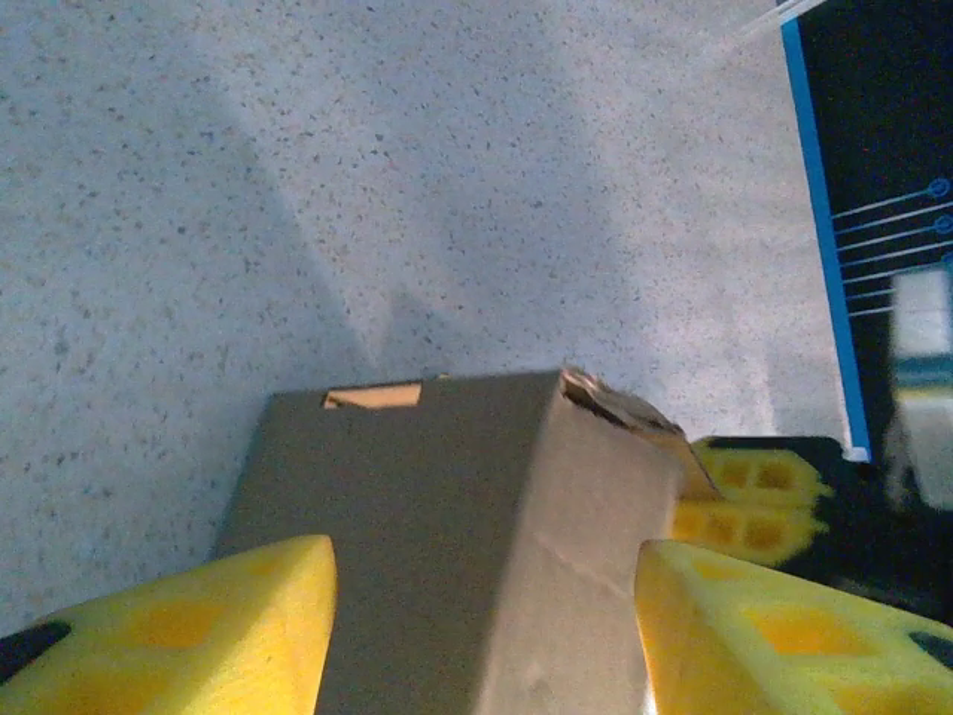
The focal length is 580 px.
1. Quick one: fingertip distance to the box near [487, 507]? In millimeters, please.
about 33 mm
